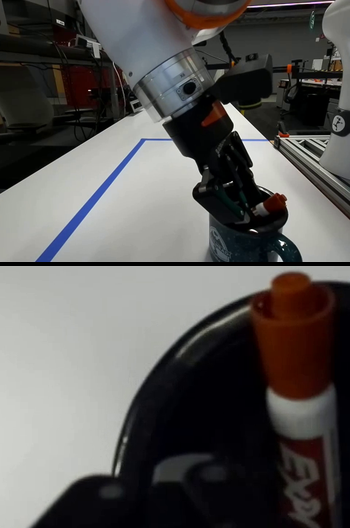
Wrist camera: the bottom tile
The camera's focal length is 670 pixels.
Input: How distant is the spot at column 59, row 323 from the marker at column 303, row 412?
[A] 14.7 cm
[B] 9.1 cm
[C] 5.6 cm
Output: [A]
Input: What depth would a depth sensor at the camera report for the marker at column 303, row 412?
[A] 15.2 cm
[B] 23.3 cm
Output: [A]
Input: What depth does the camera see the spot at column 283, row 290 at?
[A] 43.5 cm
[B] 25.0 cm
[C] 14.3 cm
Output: [C]
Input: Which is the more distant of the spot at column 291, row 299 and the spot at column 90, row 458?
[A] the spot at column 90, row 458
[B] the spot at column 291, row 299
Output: [A]
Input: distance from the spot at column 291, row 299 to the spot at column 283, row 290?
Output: 0.3 cm
